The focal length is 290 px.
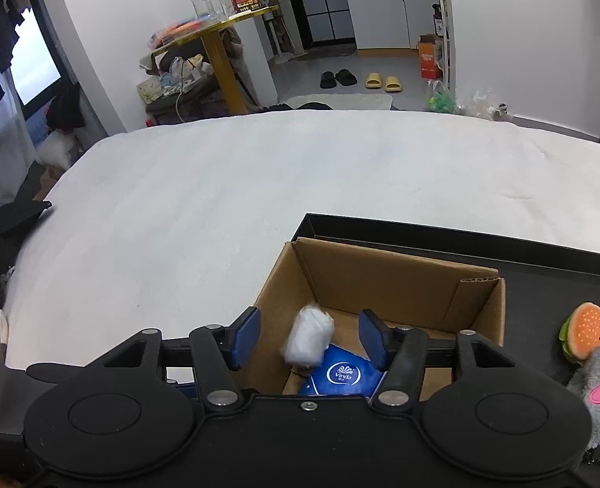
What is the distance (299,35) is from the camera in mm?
2615

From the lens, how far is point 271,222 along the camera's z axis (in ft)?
1.324

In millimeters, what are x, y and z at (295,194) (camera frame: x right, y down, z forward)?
(-7, -73, 432)

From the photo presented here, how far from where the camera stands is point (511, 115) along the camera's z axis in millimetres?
1080

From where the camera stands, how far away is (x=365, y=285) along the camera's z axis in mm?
223

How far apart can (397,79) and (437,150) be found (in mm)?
1528

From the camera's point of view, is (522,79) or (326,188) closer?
(326,188)

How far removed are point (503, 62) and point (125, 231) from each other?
1.598m

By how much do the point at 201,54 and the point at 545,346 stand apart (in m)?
1.805

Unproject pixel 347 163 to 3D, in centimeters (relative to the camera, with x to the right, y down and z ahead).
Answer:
(7.6, -13.0, 45.4)

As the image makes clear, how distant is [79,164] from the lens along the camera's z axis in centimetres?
93.5

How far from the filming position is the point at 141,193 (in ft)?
1.909

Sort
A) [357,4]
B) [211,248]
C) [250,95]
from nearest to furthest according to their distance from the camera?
[211,248] → [250,95] → [357,4]

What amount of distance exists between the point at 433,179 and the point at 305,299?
27.2cm

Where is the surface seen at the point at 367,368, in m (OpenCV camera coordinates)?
(0.052, 0.095, 0.205)

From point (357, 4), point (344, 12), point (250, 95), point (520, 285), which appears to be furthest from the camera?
point (344, 12)

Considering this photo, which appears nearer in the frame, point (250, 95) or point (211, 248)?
point (211, 248)

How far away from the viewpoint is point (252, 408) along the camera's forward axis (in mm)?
55

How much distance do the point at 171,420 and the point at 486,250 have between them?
313 mm

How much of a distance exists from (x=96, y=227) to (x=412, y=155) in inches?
26.16

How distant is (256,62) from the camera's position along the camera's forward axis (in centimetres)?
154.1

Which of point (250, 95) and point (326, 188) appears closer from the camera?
point (326, 188)

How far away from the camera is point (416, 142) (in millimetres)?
450
